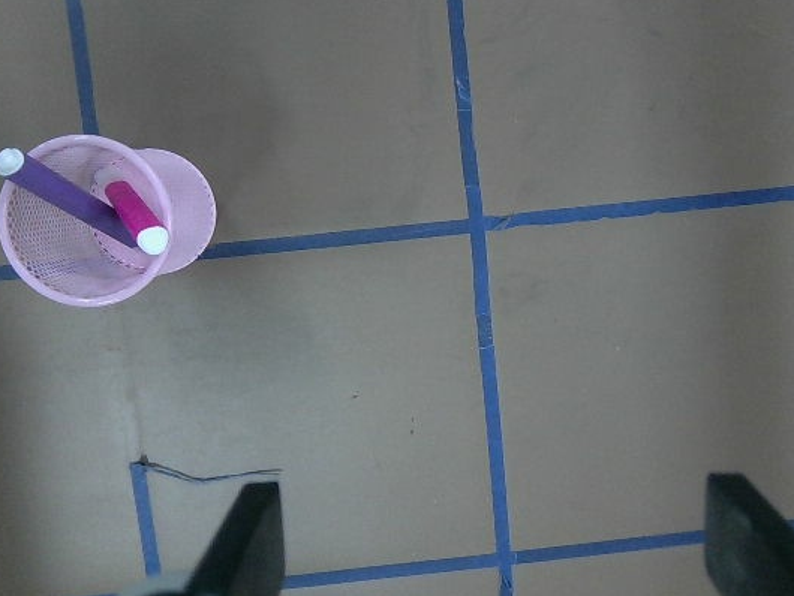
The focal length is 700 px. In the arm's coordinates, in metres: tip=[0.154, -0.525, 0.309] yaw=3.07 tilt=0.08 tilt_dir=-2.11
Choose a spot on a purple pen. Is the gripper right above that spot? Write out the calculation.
Purple pen: pixel (17, 166)
Spot straight below the gripper: (441, 307)
Offset right in the image ≈ -0.200 m
Offset up in the image ≈ 0.090 m
Image right, in the arm's axes = (cos(yaw), sin(yaw)) = (cos(3.07), sin(3.07)) = (-0.997, 0.072)
Image up, in the arm's axes = (-sin(yaw), cos(yaw)) = (-0.072, -0.997)
Move = offset right * image right + offset up * image up = -0.200 * (-0.997, 0.072) + 0.090 * (-0.072, -0.997) = (0.193, -0.104) m
Goal = tip + move = (0.154, -0.525) + (0.193, -0.104) = (0.347, -0.629) m
Length of the move = sqrt(0.193^2 + (-0.104)^2) = 0.219 m
Lined up (within 0.02 m)? 0.219 >= 0.02, so no
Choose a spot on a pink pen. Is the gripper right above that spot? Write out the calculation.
Pink pen: pixel (143, 223)
Spot straight below the gripper: (441, 307)
Offset right in the image ≈ -0.157 m
Offset up in the image ≈ 0.063 m
Image right, in the arm's axes = (cos(yaw), sin(yaw)) = (cos(3.07), sin(3.07)) = (-0.997, 0.072)
Image up, in the arm's axes = (-sin(yaw), cos(yaw)) = (-0.072, -0.997)
Move = offset right * image right + offset up * image up = -0.157 * (-0.997, 0.072) + 0.063 * (-0.072, -0.997) = (0.152, -0.074) m
Goal = tip + move = (0.154, -0.525) + (0.152, -0.074) = (0.306, -0.599) m
Length of the move = sqrt(0.152^2 + (-0.074)^2) = 0.169 m
Lined up (within 0.02 m)? 0.169 >= 0.02, so no
